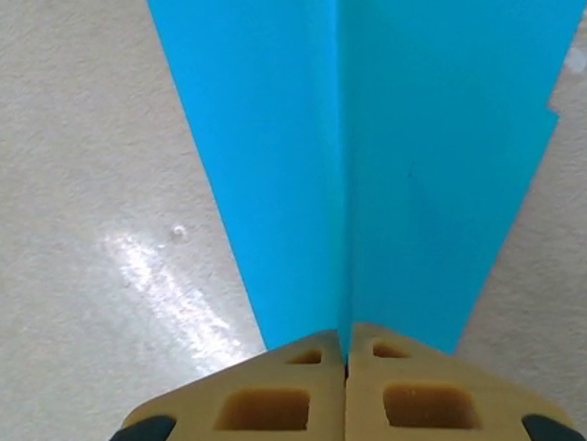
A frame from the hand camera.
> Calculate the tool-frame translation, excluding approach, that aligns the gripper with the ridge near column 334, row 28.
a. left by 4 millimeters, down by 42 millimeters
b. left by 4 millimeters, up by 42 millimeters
b
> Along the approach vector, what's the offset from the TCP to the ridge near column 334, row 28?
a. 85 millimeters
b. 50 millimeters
b
